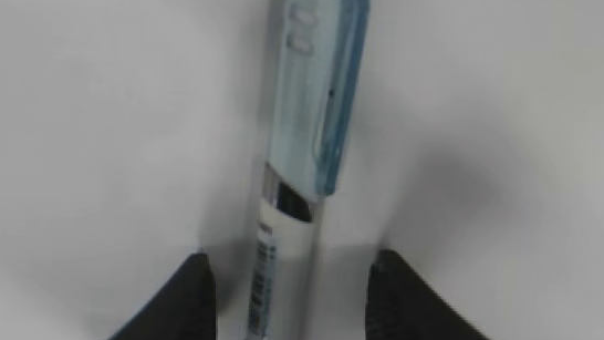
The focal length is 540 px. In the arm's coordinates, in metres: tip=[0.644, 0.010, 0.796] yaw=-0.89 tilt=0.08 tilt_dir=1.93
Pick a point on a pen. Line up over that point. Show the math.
Pen: at (302, 209)
Where the gripper would land: (288, 268)
Gap right in the picture ≈ 0.004 m
Gap up in the picture ≈ 0.019 m
Picture right, in the arm's axes = (cos(yaw), sin(yaw)) = (cos(-0.89), sin(-0.89)) = (0.629, -0.777)
Picture up, in the arm's axes = (-sin(yaw), cos(yaw)) = (0.777, 0.629)
Move = gap right × picture right + gap up × picture up = 0.004 × (0.629, -0.777) + 0.019 × (0.777, 0.629) = (0.017, 0.009) m
Target = tip + move = (0.644, 0.010) + (0.017, 0.009) = (0.661, 0.019) m
Length of the move = √(0.017² + 0.009²) = 0.019 m
Lined up already (within 0.02 m)? 0.019 < 0.02, so yes
